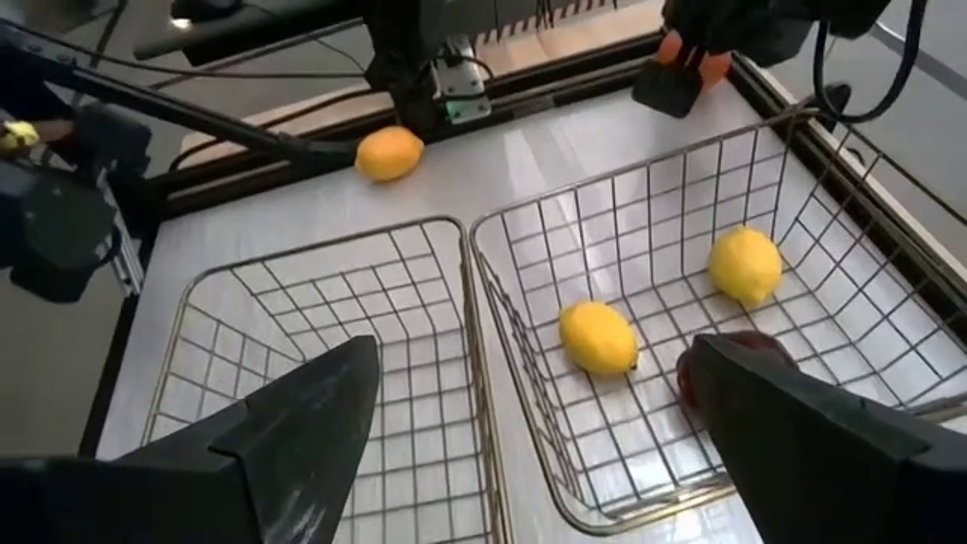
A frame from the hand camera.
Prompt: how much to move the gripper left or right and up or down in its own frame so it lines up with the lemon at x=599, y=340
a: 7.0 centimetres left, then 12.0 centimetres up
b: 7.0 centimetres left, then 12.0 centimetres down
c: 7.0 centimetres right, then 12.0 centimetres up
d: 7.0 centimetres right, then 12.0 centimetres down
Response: d: 7.0 centimetres right, then 12.0 centimetres down

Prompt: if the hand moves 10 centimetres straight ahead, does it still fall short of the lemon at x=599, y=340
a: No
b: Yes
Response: b: Yes

